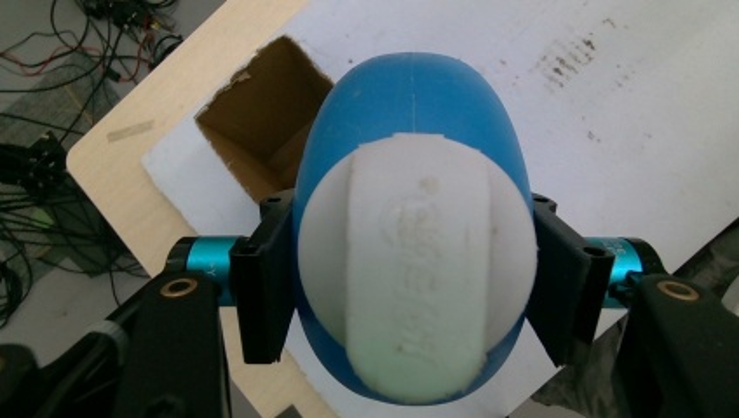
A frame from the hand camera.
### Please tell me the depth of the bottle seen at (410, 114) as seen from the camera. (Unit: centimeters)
Estimated at 8.2 centimeters.

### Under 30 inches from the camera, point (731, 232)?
yes

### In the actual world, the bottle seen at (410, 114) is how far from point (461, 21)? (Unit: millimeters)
About 414 millimeters.

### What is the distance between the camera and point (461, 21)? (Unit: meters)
0.434 meters or so.

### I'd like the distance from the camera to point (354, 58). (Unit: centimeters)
It's about 44.4 centimeters away.

